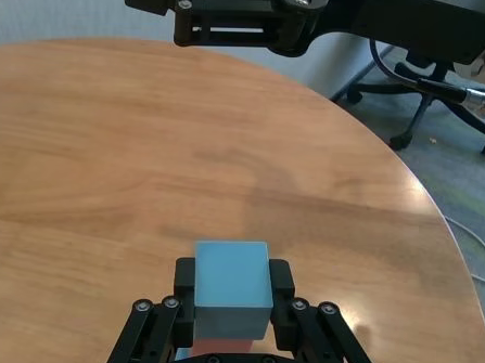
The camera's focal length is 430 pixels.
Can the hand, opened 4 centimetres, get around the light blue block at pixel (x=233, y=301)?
Yes
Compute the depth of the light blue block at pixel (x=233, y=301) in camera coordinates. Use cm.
About 15.9 centimetres from the camera.
